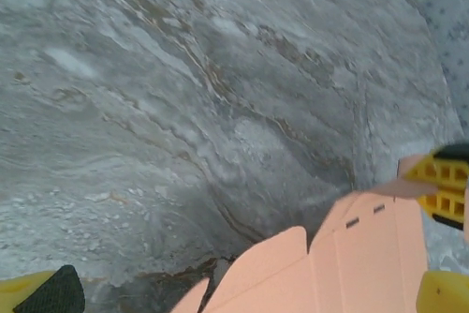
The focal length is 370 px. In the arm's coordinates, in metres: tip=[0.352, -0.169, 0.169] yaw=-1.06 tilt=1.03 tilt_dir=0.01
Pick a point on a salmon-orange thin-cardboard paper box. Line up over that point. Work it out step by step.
Salmon-orange thin-cardboard paper box: at (326, 311)
Going straight down, the gripper lands at: (76, 300)
Offset right in the image ≈ 0.186 m
Offset up in the image ≈ -0.006 m
Image right, in the arm's axes = (cos(yaw), sin(yaw)) = (cos(-1.06), sin(-1.06)) = (0.489, -0.872)
Image up, in the arm's axes = (-sin(yaw), cos(yaw)) = (0.872, 0.489)
Move = offset right × image right + offset up × image up = 0.186 × (0.489, -0.872) + (-0.006) × (0.872, 0.489) = (0.086, -0.165) m
Target = tip + move = (0.352, -0.169) + (0.086, -0.165) = (0.438, -0.334) m
Length of the move = √(0.086² + (-0.165)²) = 0.186 m
Lined up before the move (within 0.02 m)? 0.186 ≥ 0.02, so no
